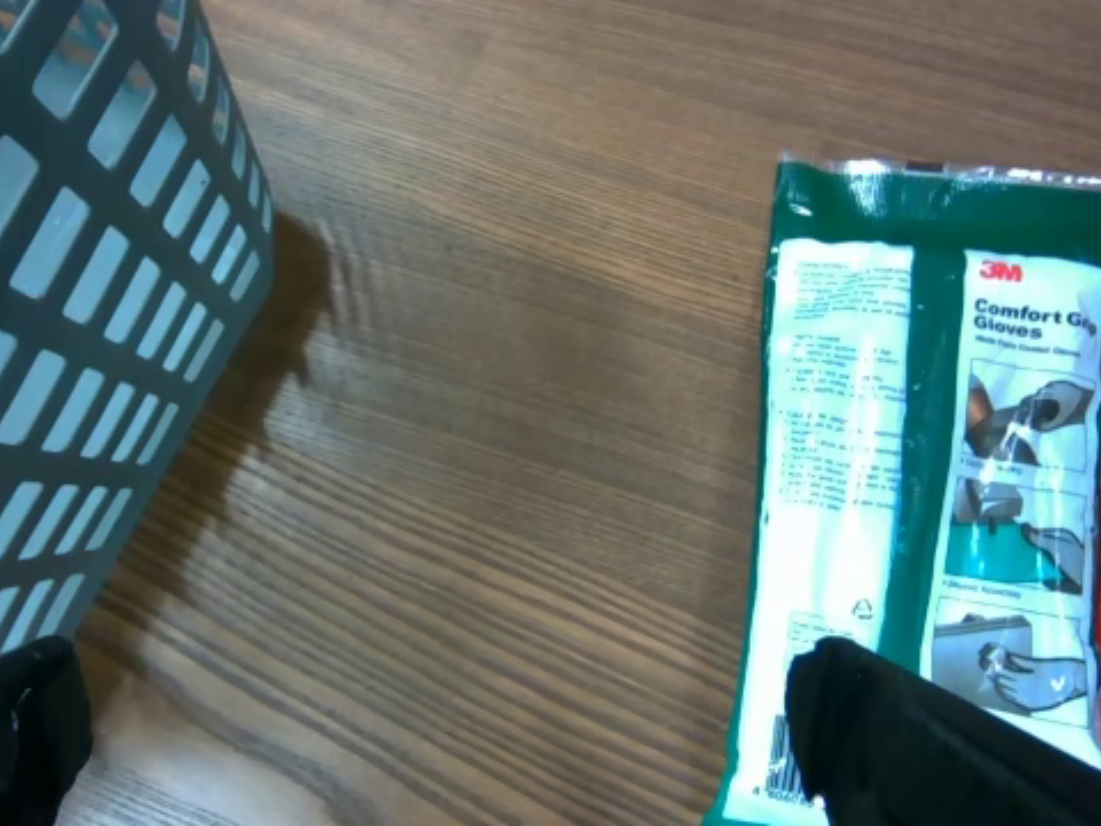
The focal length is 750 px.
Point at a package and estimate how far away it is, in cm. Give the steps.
Pixel: (943, 285)
Edge pixels: (760, 490), (1092, 508)
Span in pixels = √((1092 − 760)² + (508 − 490)²) = 332 px
Physical span ≈ 12.5 cm
Distance = focal length × physical span / span in pixels = 750 × 12.5 / 332 = 28.2 cm
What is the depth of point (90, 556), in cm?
27.9
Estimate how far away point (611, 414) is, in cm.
32.3
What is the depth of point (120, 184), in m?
0.186
